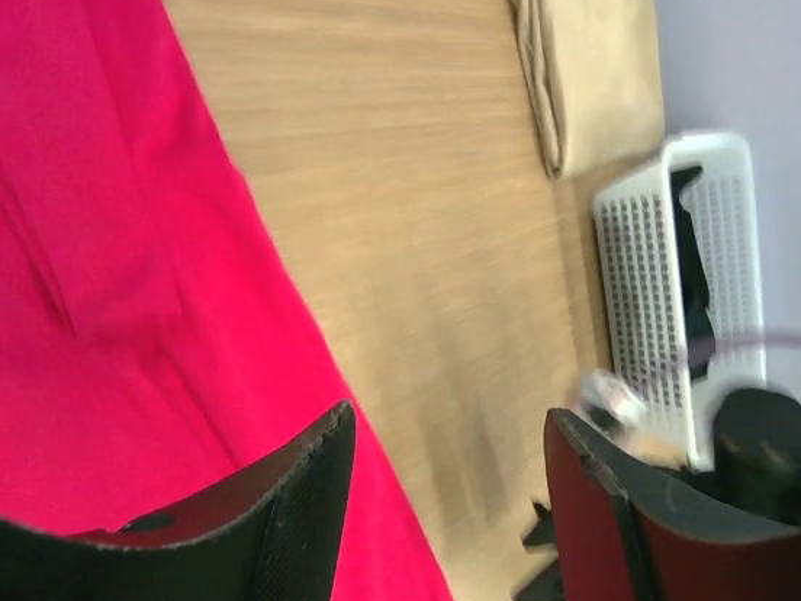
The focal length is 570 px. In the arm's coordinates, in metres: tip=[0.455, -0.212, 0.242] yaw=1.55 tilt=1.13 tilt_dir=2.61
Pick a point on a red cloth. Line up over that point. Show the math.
Red cloth: at (166, 357)
Spot straight below the gripper: (163, 387)
Gap right in the picture ~ 0.001 m
Gap up in the picture ~ 0.015 m
Picture right, in the arm's axes = (cos(yaw), sin(yaw)) = (cos(1.55), sin(1.55)) = (0.021, 1.000)
Picture up, in the arm's axes = (-sin(yaw), cos(yaw)) = (-1.000, 0.021)
Move = gap right * picture right + gap up * picture up = 0.001 * (0.021, 1.000) + 0.015 * (-1.000, 0.021) = (-0.015, 0.001) m
Goal = tip + move = (0.455, -0.212) + (-0.015, 0.001) = (0.440, -0.211) m
Length of the move = sqrt((-0.015)**2 + 0.001**2) = 0.015 m
Lined up already (within 0.02 m)? 0.015 < 0.02, so yes
